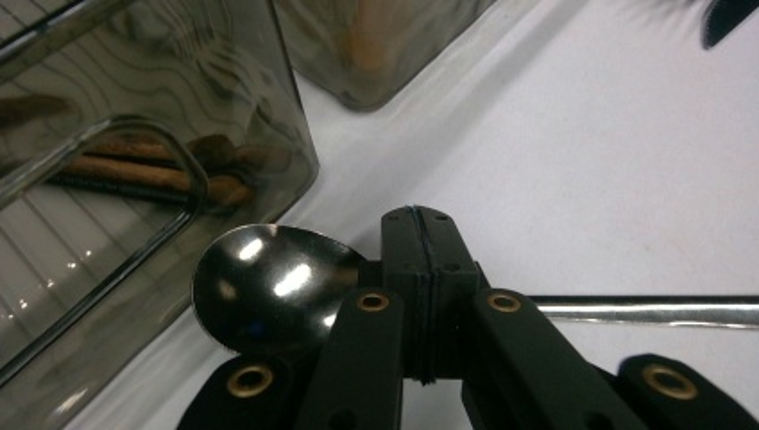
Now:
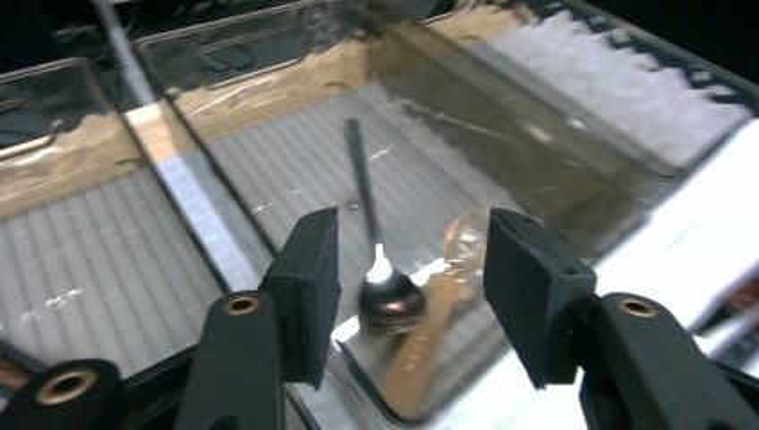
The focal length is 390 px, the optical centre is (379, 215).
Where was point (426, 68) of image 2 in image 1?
out of view
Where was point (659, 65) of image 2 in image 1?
out of view
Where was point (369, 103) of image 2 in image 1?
out of view
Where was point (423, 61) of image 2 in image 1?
out of view
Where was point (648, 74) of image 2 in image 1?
out of view
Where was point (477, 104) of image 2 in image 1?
out of view
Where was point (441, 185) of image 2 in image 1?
out of view
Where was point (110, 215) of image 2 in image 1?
out of view
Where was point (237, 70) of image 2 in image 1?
out of view
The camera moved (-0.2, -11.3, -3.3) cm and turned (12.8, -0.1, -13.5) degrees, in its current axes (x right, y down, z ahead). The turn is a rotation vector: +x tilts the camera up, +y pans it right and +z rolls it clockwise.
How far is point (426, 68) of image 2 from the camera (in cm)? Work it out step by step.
Same point in image 1: out of view, so can't triangulate
Depth by eye ≈ 28.2 cm
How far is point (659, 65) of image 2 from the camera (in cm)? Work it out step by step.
Same point in image 1: out of view, so can't triangulate
Depth by eye ≈ 29.8 cm
